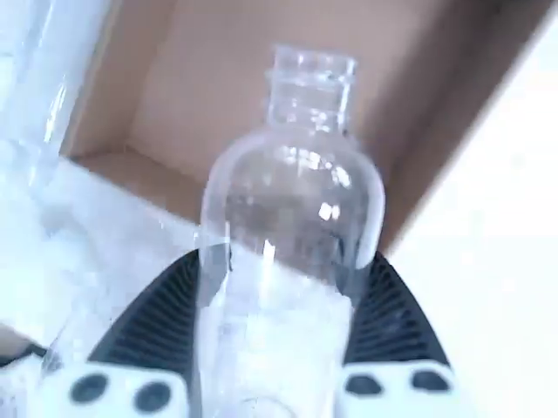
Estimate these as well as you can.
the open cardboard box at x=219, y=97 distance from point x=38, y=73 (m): 0.096
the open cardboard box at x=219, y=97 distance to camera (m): 0.212
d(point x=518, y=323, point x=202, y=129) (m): 0.219
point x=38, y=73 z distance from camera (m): 0.210
